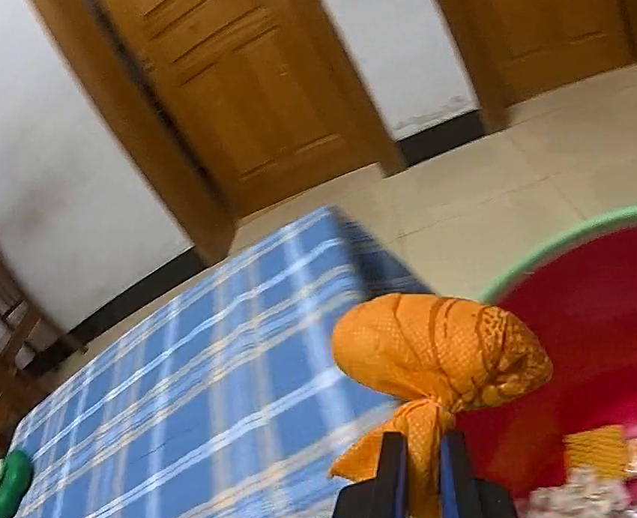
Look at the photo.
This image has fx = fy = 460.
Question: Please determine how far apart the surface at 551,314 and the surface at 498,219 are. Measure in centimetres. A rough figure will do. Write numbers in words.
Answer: One hundred three centimetres

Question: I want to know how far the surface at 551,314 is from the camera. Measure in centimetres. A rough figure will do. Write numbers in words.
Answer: Thirty-one centimetres

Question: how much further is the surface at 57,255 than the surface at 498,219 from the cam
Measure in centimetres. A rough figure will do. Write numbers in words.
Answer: Eighty-three centimetres

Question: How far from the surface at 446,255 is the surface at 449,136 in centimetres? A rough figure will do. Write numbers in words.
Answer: Seventy centimetres

